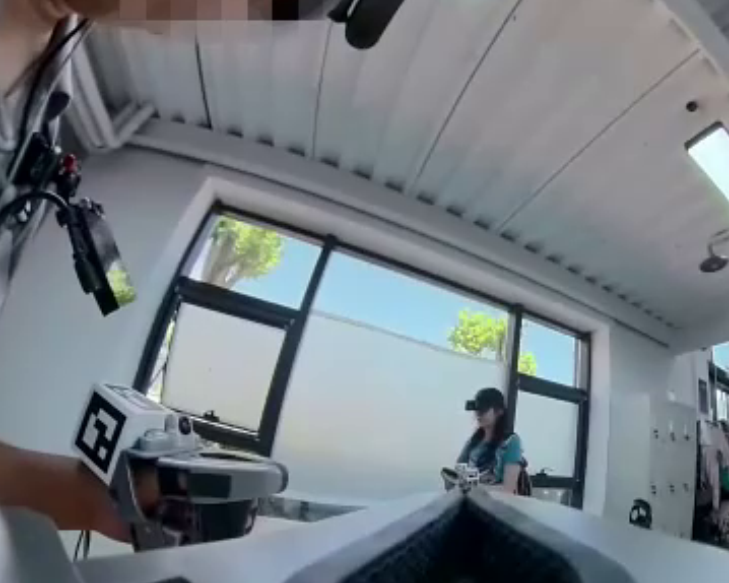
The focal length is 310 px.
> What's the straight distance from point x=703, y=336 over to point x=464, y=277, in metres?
2.798 m
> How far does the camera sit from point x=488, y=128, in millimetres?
1543 mm
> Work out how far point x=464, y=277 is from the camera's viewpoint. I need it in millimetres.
2377 mm
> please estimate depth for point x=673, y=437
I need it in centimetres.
145.7 cm
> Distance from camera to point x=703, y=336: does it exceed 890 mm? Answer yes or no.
Yes
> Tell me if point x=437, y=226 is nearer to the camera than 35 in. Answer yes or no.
No
